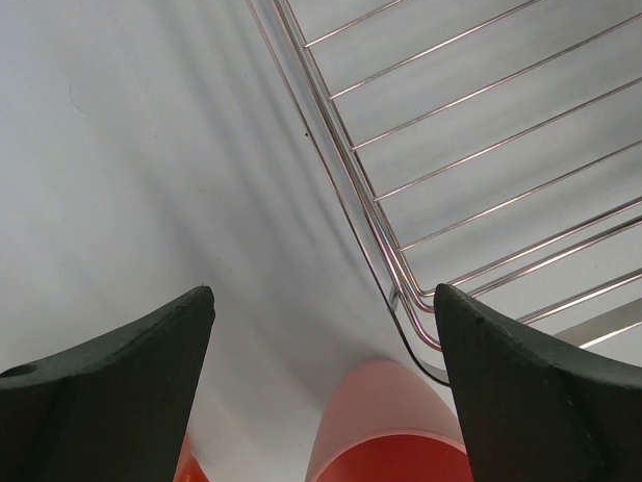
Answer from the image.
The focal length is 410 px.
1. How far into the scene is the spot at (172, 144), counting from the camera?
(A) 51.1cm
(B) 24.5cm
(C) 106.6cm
(B) 24.5cm
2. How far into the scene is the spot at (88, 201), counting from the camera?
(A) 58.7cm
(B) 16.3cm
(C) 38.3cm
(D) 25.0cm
(D) 25.0cm
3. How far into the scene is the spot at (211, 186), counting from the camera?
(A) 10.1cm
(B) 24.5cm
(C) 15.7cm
(B) 24.5cm
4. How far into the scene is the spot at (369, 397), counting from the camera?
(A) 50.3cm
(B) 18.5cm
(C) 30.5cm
(B) 18.5cm
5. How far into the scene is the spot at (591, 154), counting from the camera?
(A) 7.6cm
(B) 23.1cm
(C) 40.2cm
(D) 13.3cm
(B) 23.1cm
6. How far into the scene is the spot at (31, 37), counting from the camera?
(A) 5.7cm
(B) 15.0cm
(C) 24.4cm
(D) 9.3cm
(C) 24.4cm
